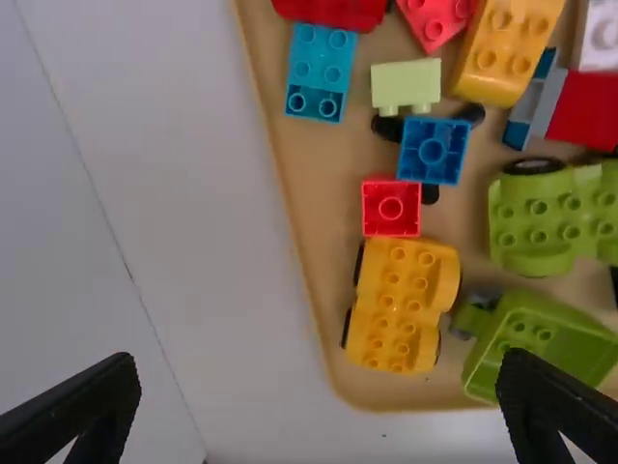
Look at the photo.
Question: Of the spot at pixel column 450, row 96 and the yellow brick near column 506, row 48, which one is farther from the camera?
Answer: the spot at pixel column 450, row 96

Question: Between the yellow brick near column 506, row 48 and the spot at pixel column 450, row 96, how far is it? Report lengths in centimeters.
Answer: 3 centimeters

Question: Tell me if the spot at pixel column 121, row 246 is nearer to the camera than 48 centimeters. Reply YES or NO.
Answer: YES

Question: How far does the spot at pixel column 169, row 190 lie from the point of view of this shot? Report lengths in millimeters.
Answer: 261 millimeters

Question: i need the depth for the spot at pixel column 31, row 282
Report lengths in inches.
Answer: 8 inches

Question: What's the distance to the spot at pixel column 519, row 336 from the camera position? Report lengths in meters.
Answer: 0.22 meters

